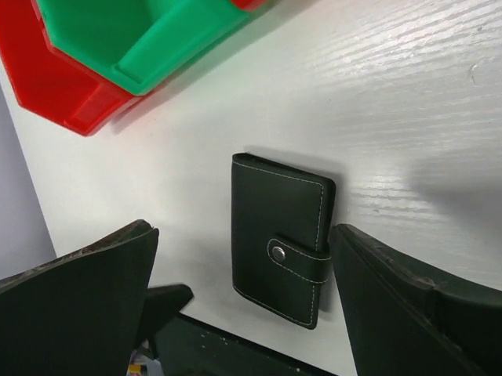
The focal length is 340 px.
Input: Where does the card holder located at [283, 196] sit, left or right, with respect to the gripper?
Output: Right
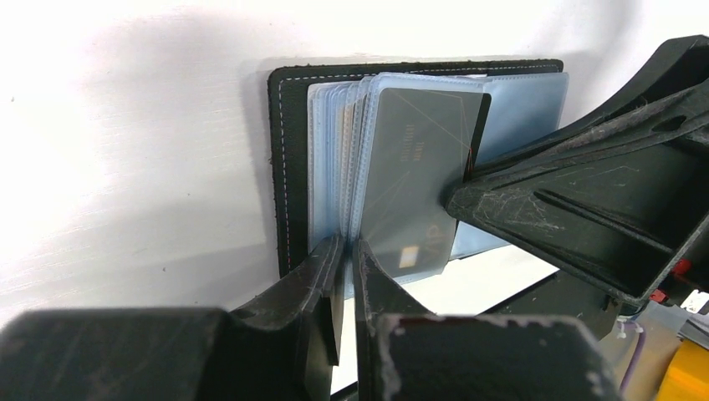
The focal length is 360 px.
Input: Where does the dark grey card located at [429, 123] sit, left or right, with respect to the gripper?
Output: Right
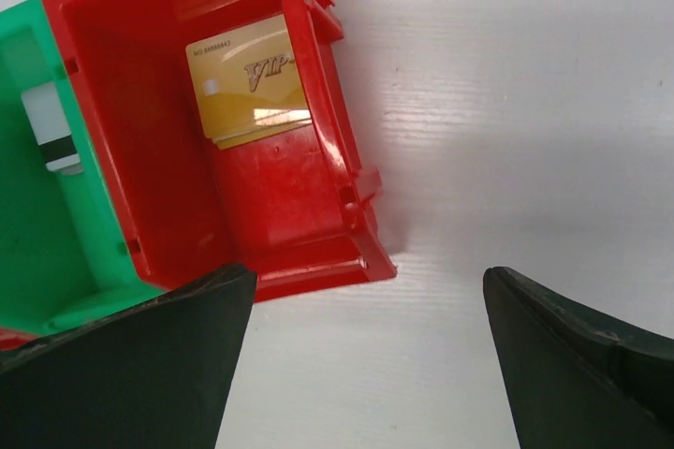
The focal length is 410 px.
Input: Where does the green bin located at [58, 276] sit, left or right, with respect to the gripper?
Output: Left
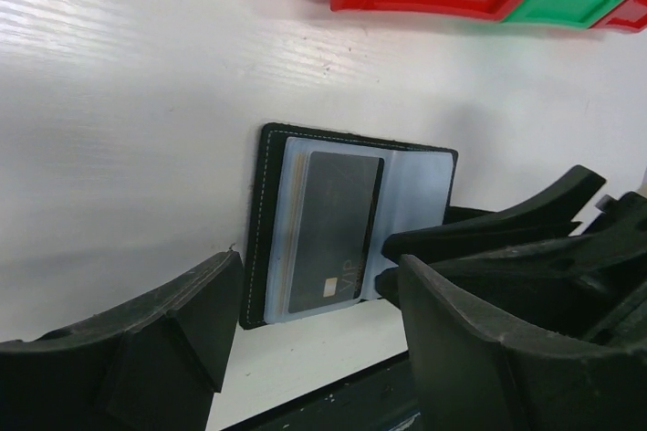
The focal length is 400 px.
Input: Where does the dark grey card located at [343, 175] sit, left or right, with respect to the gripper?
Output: Right
